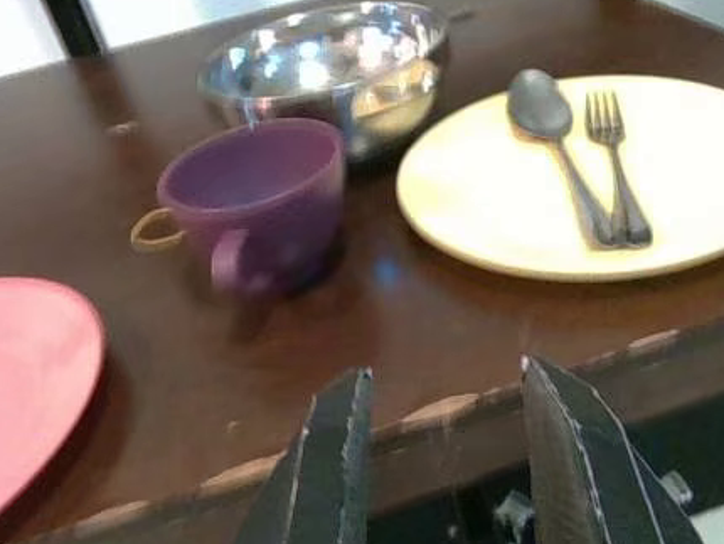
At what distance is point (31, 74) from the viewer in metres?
0.82

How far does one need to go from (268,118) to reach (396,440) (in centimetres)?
22.3

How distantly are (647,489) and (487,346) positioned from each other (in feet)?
0.77

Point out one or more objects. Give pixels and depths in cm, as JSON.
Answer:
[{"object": "spoon", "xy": [554, 128], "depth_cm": 42.9}, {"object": "fork", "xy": [617, 164], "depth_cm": 39.1}]

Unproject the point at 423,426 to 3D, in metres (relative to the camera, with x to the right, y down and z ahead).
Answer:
(0.025, 0.064, 0.282)

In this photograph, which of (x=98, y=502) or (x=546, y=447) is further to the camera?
(x=98, y=502)

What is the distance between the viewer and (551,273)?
12.67 inches

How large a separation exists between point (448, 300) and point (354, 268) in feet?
0.20

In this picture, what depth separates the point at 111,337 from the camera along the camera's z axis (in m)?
0.37

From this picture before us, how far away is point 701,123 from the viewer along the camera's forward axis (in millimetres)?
405

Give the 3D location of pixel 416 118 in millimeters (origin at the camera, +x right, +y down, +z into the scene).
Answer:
(35, -98, 442)

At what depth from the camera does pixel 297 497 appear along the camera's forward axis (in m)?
0.08

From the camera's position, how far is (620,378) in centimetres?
29.0

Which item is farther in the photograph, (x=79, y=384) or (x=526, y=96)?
(x=526, y=96)

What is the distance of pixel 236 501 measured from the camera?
28.3 centimetres

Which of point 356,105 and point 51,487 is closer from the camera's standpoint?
point 51,487

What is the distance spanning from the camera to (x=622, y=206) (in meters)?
0.36

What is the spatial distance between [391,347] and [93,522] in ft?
0.48
